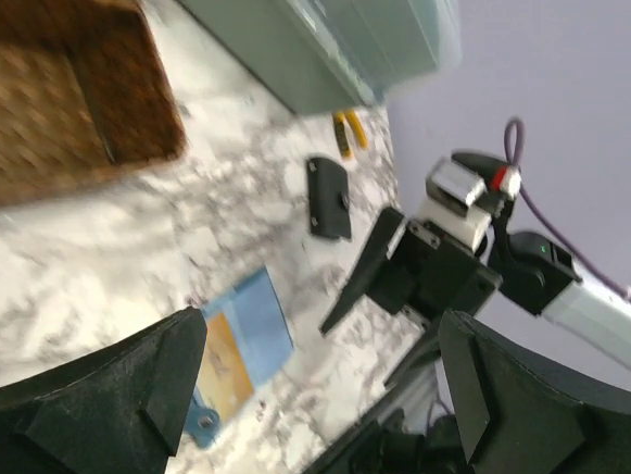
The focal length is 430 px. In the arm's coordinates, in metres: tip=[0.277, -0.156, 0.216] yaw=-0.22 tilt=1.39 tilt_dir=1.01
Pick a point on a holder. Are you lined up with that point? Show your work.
Holder: at (255, 326)
Spot straight below the gripper: (15, 352)
Offset right in the image ≈ 0.209 m
Offset up in the image ≈ 0.046 m
Image right, in the arm's axes = (cos(yaw), sin(yaw)) = (cos(-0.22), sin(-0.22)) = (0.976, -0.218)
Image up, in the arm's axes = (-sin(yaw), cos(yaw)) = (0.218, 0.976)
Move = offset right × image right + offset up × image up = 0.209 × (0.976, -0.218) + 0.046 × (0.218, 0.976) = (0.214, -0.001) m
Target = tip + move = (0.277, -0.156) + (0.214, -0.001) = (0.491, -0.157) m
Distance to move = √(0.214² + (-0.001)²) = 0.214 m
Lined up (within 0.02 m)? 0.214 ≥ 0.02, so no
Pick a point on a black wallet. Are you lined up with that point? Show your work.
Black wallet: at (329, 196)
Spot straight below the gripper: (15, 352)
Offset right in the image ≈ 0.310 m
Offset up in the image ≈ 0.231 m
Image right, in the arm's axes = (cos(yaw), sin(yaw)) = (cos(-0.22), sin(-0.22)) = (0.976, -0.218)
Image up, in the arm's axes = (-sin(yaw), cos(yaw)) = (0.218, 0.976)
Move = offset right × image right + offset up × image up = 0.310 × (0.976, -0.218) + 0.231 × (0.218, 0.976) = (0.353, 0.158) m
Target = tip + move = (0.277, -0.156) + (0.353, 0.158) = (0.630, 0.002) m
Distance to move = √(0.353² + 0.158²) = 0.387 m
Lined up (within 0.02 m)? 0.387 ≥ 0.02, so no
